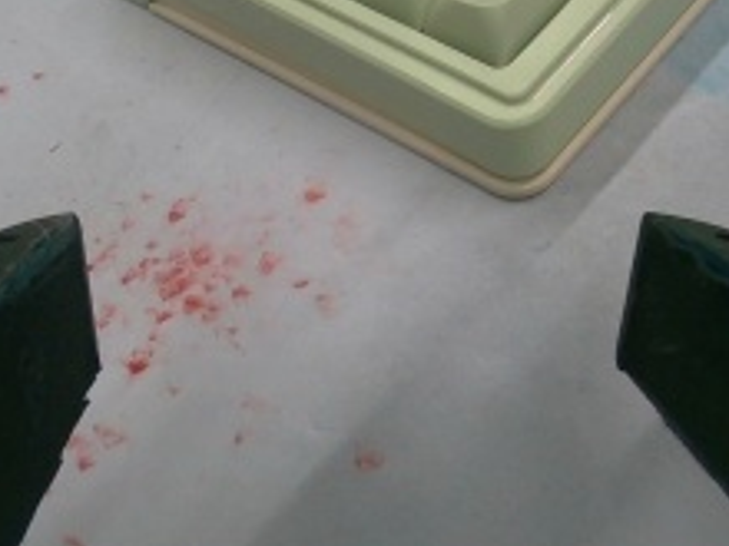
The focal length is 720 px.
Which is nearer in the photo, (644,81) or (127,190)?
(644,81)

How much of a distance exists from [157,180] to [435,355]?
0.080m

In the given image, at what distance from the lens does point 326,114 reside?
6.38 inches

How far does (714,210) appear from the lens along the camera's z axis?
0.128 metres

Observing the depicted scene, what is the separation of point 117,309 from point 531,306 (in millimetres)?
85

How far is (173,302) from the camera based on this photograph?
14.7 cm

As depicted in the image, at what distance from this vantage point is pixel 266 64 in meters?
0.169

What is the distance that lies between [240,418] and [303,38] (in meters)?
0.078

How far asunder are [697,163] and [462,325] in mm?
51

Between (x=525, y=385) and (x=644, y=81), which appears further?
(x=644, y=81)

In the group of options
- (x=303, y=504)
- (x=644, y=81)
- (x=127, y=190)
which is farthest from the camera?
(x=127, y=190)

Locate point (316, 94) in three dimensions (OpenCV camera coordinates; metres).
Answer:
(-0.011, -0.040, 0.161)

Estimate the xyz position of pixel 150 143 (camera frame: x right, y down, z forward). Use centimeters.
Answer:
(-5.2, -3.1, 17.2)

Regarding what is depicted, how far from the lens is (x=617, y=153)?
0.452 feet

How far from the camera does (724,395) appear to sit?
0.279 feet

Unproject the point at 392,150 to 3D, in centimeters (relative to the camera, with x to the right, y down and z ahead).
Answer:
(0.6, -2.5, 15.2)

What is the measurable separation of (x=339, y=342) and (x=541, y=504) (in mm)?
45

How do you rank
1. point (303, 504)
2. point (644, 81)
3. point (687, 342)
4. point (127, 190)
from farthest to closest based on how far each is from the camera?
point (127, 190), point (644, 81), point (303, 504), point (687, 342)

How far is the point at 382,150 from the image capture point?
15.2 centimetres

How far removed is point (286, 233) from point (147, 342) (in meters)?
0.036

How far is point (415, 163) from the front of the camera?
14.9cm

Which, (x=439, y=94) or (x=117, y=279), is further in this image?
(x=117, y=279)

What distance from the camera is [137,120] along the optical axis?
0.582 feet
